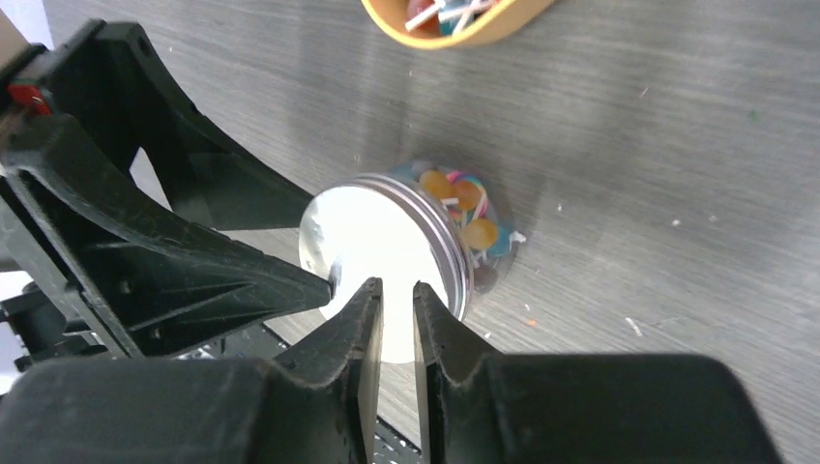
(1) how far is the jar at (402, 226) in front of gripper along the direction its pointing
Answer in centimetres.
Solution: 2.2 cm
